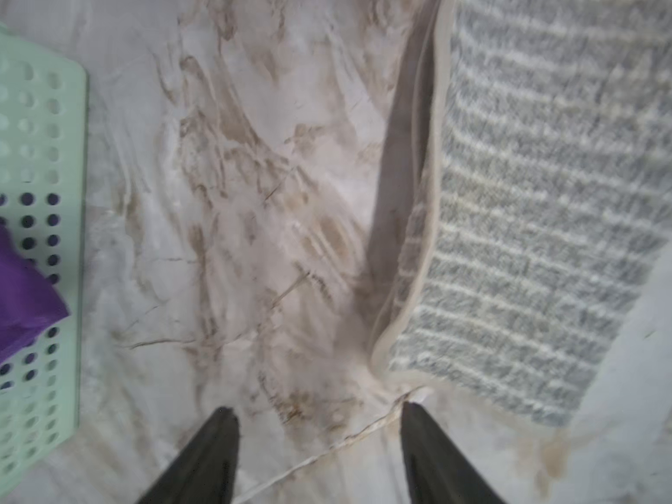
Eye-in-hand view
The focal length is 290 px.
> Which way should you move, and how far in each direction, so you point directly at the grey dishcloth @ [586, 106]?
A) left 115 mm, down 84 mm
B) left 115 mm, up 84 mm
C) right 115 mm, down 84 mm
D) right 115 mm, up 84 mm
D
> From the tips of the fingers, how far forward along the approach axis is the grey dishcloth?
A) 77 mm
B) 146 mm
A
